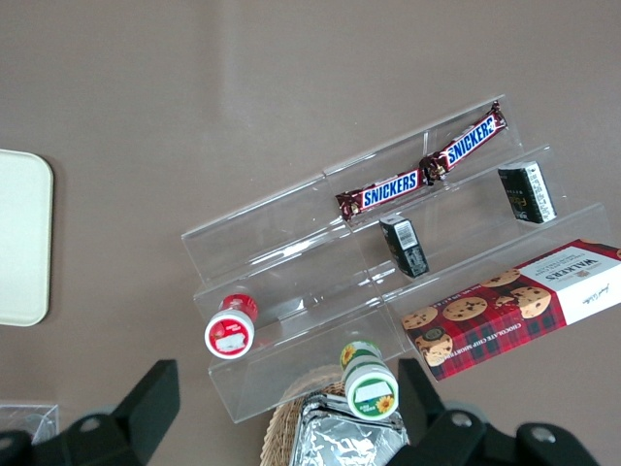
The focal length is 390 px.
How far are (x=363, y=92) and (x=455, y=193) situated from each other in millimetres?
208

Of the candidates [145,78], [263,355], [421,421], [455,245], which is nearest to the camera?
[421,421]

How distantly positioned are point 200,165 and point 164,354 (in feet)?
0.973

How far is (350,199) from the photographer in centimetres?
50.6

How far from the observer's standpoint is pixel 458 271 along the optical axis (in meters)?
0.467

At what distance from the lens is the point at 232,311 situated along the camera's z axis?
0.399 m

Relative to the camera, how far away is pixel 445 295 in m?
0.483

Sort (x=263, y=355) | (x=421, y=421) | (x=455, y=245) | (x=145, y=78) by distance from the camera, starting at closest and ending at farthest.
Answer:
1. (x=421, y=421)
2. (x=263, y=355)
3. (x=145, y=78)
4. (x=455, y=245)

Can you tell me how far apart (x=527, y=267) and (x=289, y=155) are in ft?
1.123

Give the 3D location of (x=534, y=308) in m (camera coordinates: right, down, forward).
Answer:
(0.208, 0.075, 0.370)

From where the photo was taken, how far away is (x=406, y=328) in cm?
43.0

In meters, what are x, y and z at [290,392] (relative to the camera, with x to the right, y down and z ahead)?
(-0.033, 0.208, 0.495)

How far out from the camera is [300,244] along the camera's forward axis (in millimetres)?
581

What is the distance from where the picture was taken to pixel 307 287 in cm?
59.7

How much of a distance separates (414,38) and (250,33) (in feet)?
0.769

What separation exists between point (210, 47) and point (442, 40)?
0.334 metres

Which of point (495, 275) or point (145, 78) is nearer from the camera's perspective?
point (495, 275)

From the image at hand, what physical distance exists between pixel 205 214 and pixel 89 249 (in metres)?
0.177

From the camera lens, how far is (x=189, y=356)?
1.968ft

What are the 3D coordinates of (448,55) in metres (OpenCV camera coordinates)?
(0.193, -0.255, 0.565)

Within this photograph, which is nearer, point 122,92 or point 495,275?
point 495,275

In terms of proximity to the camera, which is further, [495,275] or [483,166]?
[483,166]

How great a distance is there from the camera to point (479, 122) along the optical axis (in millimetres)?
522
